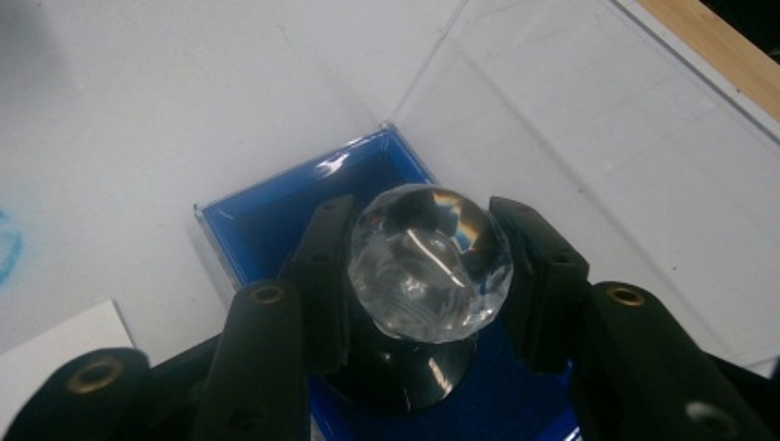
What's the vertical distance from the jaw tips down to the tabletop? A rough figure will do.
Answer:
5 cm
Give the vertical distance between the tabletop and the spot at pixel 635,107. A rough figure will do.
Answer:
0 cm
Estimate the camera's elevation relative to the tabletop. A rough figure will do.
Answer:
15 cm
